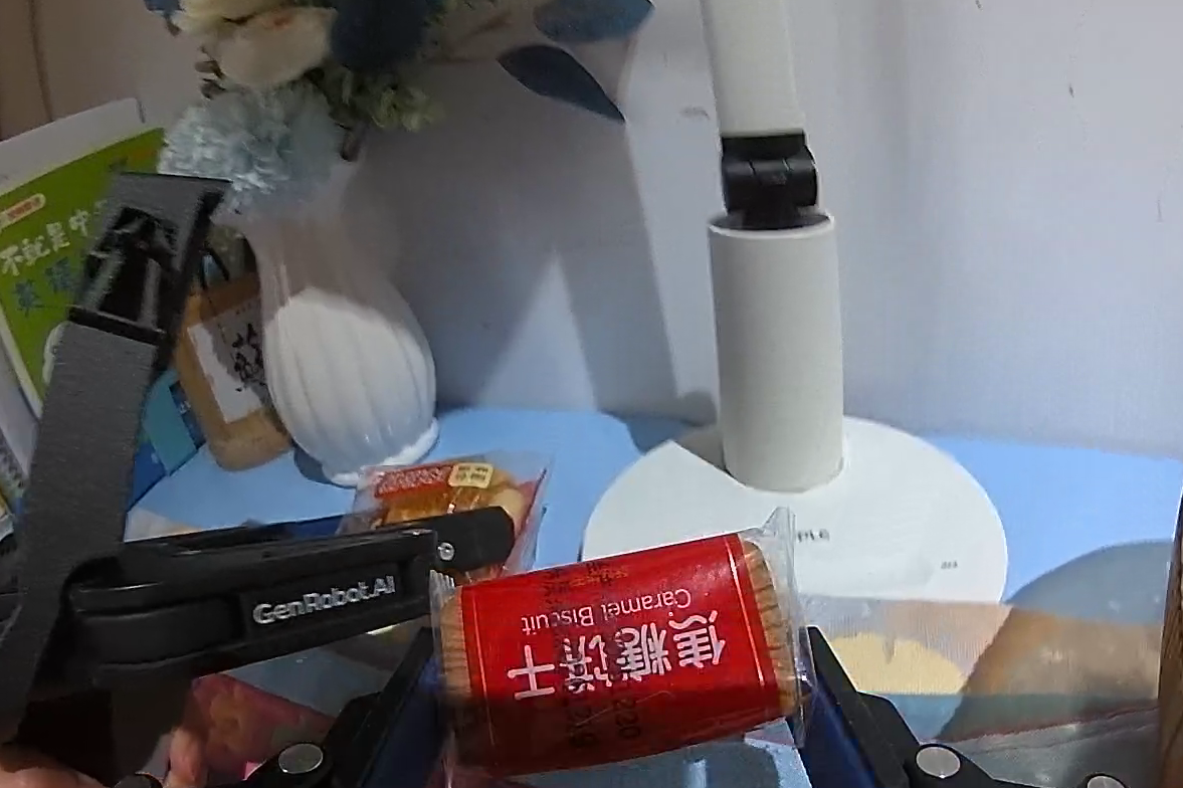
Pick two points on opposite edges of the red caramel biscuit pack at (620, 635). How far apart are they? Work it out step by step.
Actual size ≈ 3.6 cm
Edge pixels: (605, 557), (644, 757)
Size in pixels = √((644 - 605)² + (757 - 557)²) = 204 px
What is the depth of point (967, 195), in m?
0.210
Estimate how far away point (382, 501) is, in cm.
20.6
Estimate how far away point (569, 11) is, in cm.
19.9
